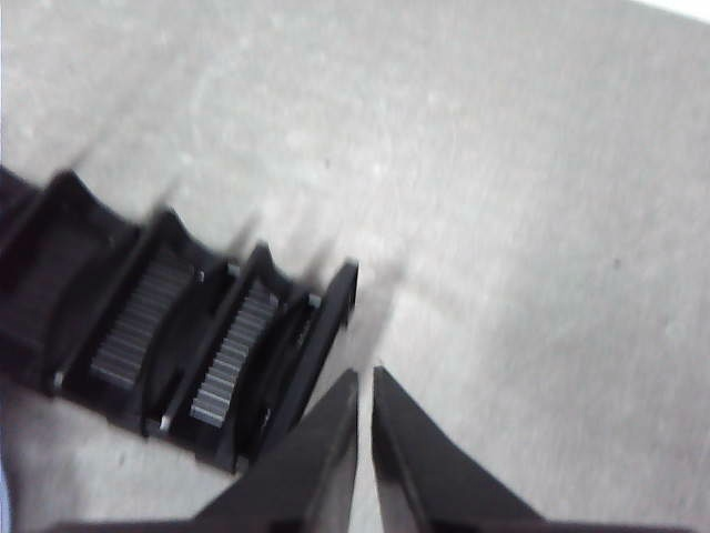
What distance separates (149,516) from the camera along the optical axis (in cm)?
27.9

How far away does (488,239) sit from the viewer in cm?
36.6

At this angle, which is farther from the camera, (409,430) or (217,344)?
(217,344)

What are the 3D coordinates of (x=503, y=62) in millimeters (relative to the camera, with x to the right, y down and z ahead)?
(122, -177, 441)

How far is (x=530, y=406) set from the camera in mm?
317

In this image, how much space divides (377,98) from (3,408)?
33.8 cm

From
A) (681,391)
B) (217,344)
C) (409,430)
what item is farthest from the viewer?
(681,391)

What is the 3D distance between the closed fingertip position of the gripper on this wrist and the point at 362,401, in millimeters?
197

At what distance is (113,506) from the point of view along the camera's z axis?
11.03 inches

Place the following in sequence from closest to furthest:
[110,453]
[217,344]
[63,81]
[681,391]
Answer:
[217,344], [110,453], [681,391], [63,81]

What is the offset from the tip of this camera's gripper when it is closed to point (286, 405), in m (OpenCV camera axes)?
(-0.038, 0.038, 0.117)

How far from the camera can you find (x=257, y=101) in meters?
0.405

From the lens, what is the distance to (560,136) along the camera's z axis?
0.411 metres

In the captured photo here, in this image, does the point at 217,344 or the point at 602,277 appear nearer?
the point at 217,344

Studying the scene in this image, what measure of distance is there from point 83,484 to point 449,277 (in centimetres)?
25.7

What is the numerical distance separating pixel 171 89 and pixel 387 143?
0.179 m

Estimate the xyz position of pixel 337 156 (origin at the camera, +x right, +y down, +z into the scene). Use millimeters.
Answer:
(-20, -85, 388)

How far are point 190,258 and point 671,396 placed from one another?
0.318 m

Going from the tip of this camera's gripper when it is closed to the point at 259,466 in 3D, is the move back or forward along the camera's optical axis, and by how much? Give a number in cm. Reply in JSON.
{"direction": "back", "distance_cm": 4.4}

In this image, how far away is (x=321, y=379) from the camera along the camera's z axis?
31.6 cm

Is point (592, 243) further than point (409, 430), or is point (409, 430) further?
point (592, 243)

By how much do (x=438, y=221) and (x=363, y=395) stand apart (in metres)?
0.139

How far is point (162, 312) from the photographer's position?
0.311m

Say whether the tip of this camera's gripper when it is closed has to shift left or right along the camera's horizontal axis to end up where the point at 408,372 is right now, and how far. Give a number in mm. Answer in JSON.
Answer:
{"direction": "right", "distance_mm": 28}

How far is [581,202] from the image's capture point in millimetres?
384

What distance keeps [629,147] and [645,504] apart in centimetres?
26.9

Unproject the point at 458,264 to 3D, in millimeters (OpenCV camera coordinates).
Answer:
(68, 0, 356)
